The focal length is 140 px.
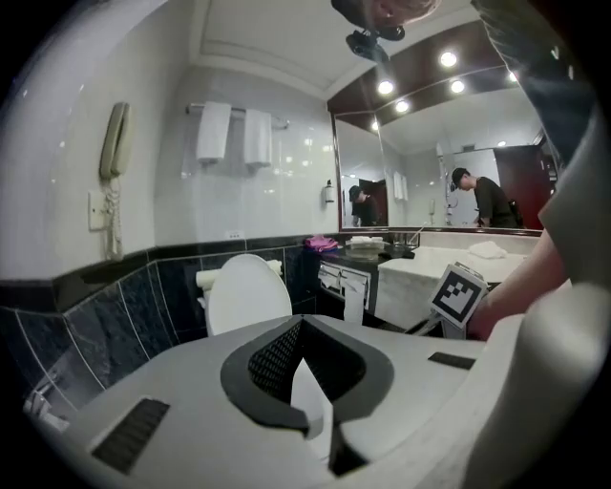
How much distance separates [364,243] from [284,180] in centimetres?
63.5

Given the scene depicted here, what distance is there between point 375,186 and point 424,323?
3.534 feet

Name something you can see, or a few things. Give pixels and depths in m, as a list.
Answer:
- lid (247, 292): 0.563 m

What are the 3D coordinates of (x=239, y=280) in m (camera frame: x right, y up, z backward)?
(-0.262, -0.157, -0.554)

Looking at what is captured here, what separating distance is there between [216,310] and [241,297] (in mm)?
112

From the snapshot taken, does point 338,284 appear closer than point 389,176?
Yes

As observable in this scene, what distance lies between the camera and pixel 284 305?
629 mm

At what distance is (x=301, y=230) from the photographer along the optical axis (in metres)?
0.932

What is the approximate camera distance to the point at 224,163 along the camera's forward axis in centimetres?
65.5

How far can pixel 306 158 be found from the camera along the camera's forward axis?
0.922 meters

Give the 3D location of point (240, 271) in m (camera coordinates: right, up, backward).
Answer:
(-0.260, -0.123, -0.562)

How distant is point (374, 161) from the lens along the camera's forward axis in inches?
39.65

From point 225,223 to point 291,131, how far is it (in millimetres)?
757

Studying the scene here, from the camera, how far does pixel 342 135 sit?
3.410 ft

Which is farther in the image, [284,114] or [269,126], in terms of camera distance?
[284,114]

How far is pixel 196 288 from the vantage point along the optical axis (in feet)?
2.033

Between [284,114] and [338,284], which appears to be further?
[284,114]

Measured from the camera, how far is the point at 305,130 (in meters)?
0.900
